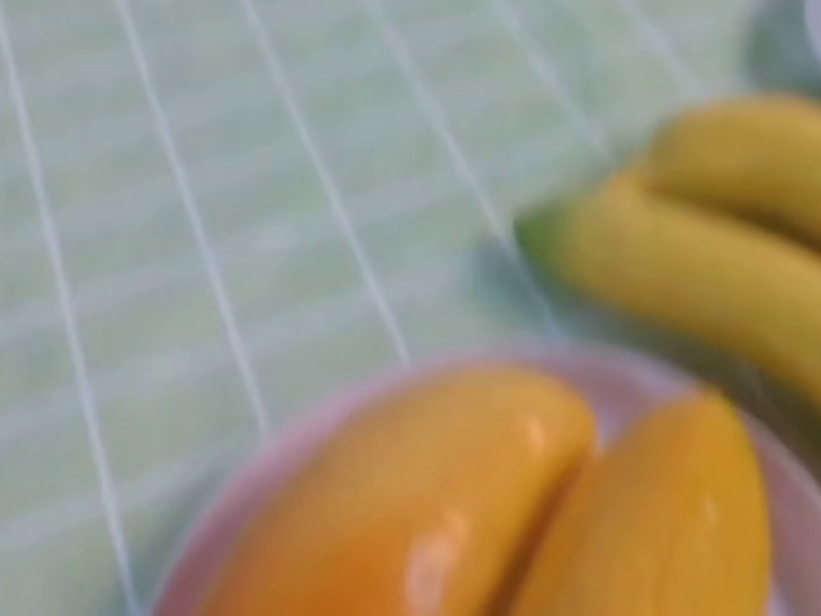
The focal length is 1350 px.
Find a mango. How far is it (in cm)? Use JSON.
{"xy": [364, 590], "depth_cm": 31.4}
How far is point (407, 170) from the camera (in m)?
0.50
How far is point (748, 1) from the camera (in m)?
0.56
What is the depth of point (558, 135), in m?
0.51
